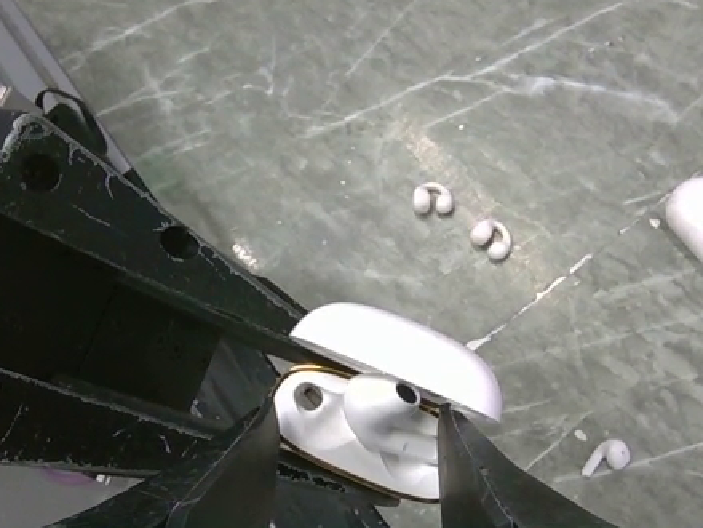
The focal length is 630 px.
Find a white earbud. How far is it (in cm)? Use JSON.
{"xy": [614, 452], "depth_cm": 38.0}
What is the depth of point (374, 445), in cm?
15.2
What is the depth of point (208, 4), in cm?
48.5
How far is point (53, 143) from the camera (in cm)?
12.8
